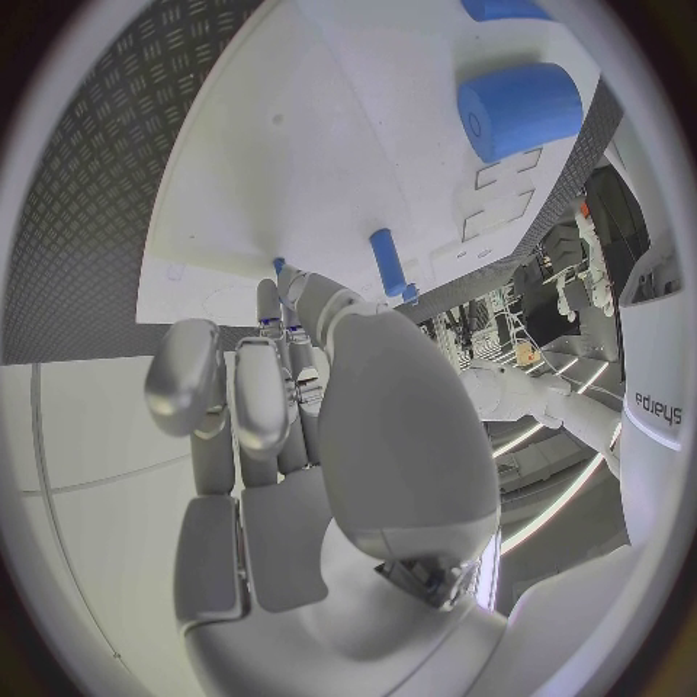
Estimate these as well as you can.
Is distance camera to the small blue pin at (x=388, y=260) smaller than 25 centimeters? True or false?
True.

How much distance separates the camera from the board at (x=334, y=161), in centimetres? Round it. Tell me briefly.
Approximately 8 centimeters.

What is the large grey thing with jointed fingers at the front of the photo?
A robot hand

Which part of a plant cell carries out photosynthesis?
The chloroplast

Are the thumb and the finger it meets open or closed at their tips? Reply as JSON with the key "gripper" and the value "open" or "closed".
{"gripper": "closed"}

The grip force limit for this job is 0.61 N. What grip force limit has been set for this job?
The grip force limit is 0.61 N.

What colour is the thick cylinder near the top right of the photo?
The thick cylinder is blue.

